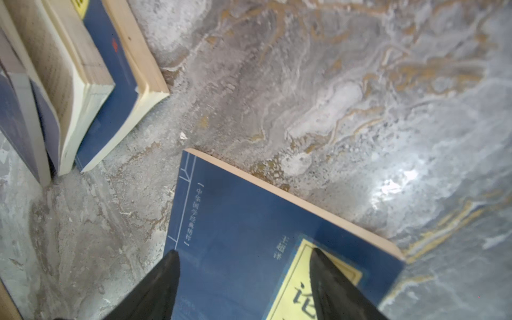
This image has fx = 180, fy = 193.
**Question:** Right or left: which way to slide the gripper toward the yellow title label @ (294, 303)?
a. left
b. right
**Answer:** b.

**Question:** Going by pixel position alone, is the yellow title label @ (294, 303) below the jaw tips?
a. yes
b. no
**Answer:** a.

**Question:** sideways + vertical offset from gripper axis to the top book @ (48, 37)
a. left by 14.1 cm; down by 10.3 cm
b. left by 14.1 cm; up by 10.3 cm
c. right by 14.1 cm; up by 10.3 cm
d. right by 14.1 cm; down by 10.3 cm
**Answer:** b.

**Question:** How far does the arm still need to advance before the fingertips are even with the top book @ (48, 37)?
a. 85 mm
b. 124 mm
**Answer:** a.

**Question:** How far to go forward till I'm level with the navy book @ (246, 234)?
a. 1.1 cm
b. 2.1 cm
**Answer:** b.

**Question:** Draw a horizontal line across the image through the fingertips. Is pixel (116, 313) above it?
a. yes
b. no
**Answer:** b.

